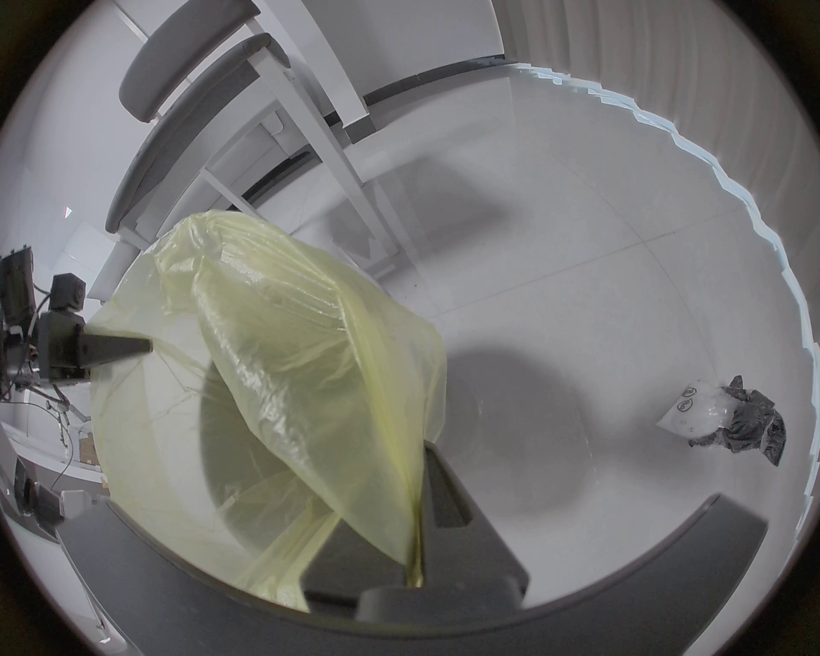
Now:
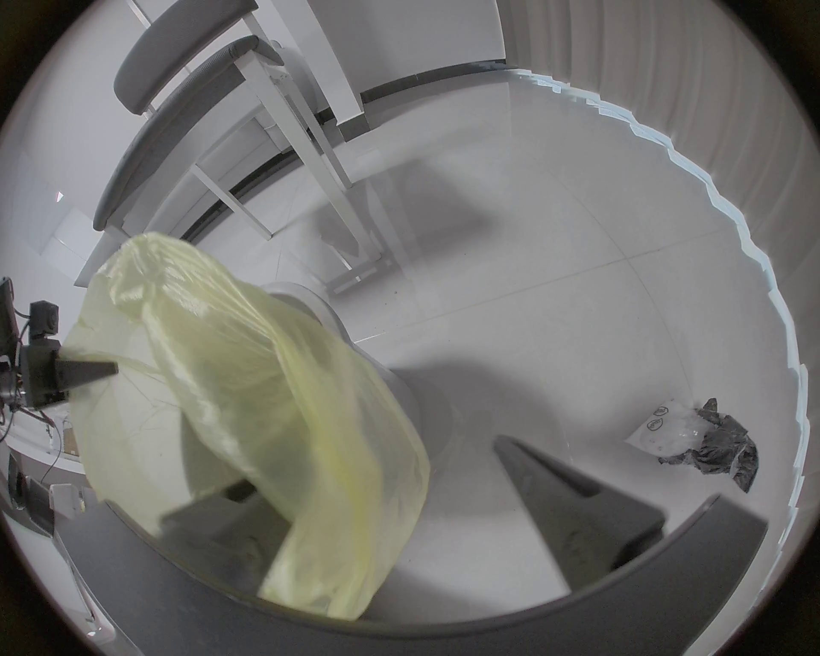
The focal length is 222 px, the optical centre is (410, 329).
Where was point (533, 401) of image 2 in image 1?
[560, 390]
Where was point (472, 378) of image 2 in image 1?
[496, 369]
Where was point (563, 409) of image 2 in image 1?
[590, 397]
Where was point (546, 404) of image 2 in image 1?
[573, 392]
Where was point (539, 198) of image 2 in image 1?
[551, 187]
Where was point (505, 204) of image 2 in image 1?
[518, 195]
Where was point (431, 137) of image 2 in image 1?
[438, 134]
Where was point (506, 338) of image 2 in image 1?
[529, 327]
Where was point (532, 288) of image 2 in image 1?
[552, 275]
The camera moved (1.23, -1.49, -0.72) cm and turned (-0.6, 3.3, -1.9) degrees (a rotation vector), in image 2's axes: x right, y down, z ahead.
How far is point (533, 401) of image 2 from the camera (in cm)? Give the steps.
Match in image 1: (560, 390)
Lens distortion: too large to triangulate
Depth by eye ~ 28.8 cm
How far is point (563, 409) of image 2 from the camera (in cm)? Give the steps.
Match in image 1: (590, 397)
Lens distortion: too large to triangulate
Depth by eye ~ 27.0 cm
